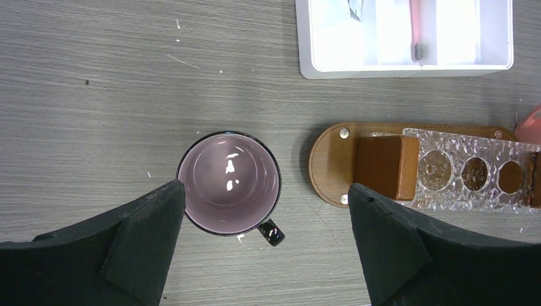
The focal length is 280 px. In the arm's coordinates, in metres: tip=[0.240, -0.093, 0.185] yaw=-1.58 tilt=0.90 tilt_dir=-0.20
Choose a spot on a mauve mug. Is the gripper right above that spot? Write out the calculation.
Mauve mug: pixel (228, 172)
Spot straight below the gripper: (235, 172)
Offset right in the picture ~ -0.009 m
Offset up in the picture ~ -0.001 m
Picture right, in the arm's axes = (cos(yaw), sin(yaw)) = (cos(-1.58), sin(-1.58)) = (-0.009, -1.000)
Picture up, in the arm's axes = (-sin(yaw), cos(yaw)) = (1.000, -0.009)
Move = offset right * picture right + offset up * picture up = -0.009 * (-0.009, -1.000) + (-0.001) * (1.000, -0.009) = (-0.001, 0.009) m
New position = tip + move = (0.240, -0.093) + (-0.001, 0.009) = (0.239, -0.084) m
Distance to move = sqrt((-0.001)**2 + 0.009**2) = 0.009 m
Lined up (within 0.02 m)? 0.009 < 0.02, so yes
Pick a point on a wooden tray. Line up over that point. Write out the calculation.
Wooden tray: pixel (331, 159)
Spot straight below the gripper: (235, 172)
Offset right in the picture ~ 0.107 m
Offset up in the picture ~ 0.013 m
Picture right, in the arm's axes = (cos(yaw), sin(yaw)) = (cos(-1.58), sin(-1.58)) = (-0.009, -1.000)
Picture up, in the arm's axes = (-sin(yaw), cos(yaw)) = (1.000, -0.009)
Move = offset right * picture right + offset up * picture up = 0.107 * (-0.009, -1.000) + 0.013 * (1.000, -0.009) = (0.012, -0.107) m
New position = tip + move = (0.240, -0.093) + (0.012, -0.107) = (0.252, -0.200) m
Distance to move = sqrt(0.012**2 + (-0.107)**2) = 0.108 m
Already lined up (within 0.02 m)? 0.108 >= 0.02, so no
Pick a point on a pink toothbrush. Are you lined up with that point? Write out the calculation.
Pink toothbrush: pixel (418, 47)
Spot straight below the gripper: (235, 172)
Offset right in the picture ~ 0.232 m
Offset up in the picture ~ 0.155 m
Picture right, in the arm's axes = (cos(yaw), sin(yaw)) = (cos(-1.58), sin(-1.58)) = (-0.009, -1.000)
Picture up, in the arm's axes = (-sin(yaw), cos(yaw)) = (1.000, -0.009)
Move = offset right * picture right + offset up * picture up = 0.232 * (-0.009, -1.000) + 0.155 * (1.000, -0.009) = (0.153, -0.233) m
New position = tip + move = (0.240, -0.093) + (0.153, -0.233) = (0.393, -0.326) m
Distance to move = sqrt(0.153**2 + (-0.233)**2) = 0.279 m
Lined up (within 0.02 m)? 0.279 >= 0.02, so no
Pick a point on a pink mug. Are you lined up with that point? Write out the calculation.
Pink mug: pixel (528, 129)
Spot straight below the gripper: (235, 172)
Offset right in the picture ~ 0.399 m
Offset up in the picture ~ 0.054 m
Picture right, in the arm's axes = (cos(yaw), sin(yaw)) = (cos(-1.58), sin(-1.58)) = (-0.009, -1.000)
Picture up, in the arm's axes = (-sin(yaw), cos(yaw)) = (1.000, -0.009)
Move = offset right * picture right + offset up * picture up = 0.399 * (-0.009, -1.000) + 0.054 * (1.000, -0.009) = (0.050, -0.399) m
New position = tip + move = (0.240, -0.093) + (0.050, -0.399) = (0.290, -0.492) m
Distance to move = sqrt(0.050**2 + (-0.399)**2) = 0.402 m
Lined up (within 0.02 m)? 0.402 >= 0.02, so no
